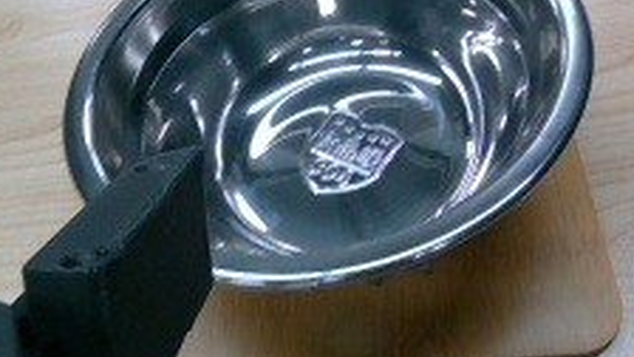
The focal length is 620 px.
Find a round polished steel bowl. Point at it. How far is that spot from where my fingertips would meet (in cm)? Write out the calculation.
Where the fingertips would meet: at (424, 182), depth ~ 11.2 cm
Round polished steel bowl: at (352, 49), depth ~ 20.6 cm
Ahead = object depth - fingertip depth = 20.6 - 11.2 = 9.4 cm
Right of the fingertips ~ -1.6 cm
Down from the fingertips ~ -3.9 cm
Straight-line distance = sqrt(ahead**2 + right**2 + down**2) = sqrt(9.4**2 + (-1.6)**2 + (-3.9)**2) = 10.3 cm
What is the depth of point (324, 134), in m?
0.197
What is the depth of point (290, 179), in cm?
19.0
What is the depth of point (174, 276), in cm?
8.4
